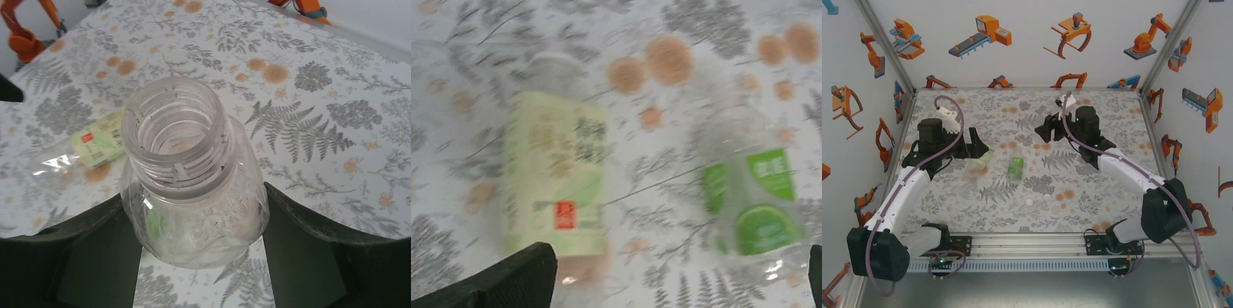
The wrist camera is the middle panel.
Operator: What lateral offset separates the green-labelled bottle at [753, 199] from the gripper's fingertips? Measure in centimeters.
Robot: right 5.3 centimeters
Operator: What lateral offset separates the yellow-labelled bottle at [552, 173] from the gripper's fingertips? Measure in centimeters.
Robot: left 7.5 centimeters
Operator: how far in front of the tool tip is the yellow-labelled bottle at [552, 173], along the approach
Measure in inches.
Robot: 3.4 inches
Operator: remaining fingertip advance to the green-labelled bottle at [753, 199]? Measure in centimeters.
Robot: 11.3 centimeters
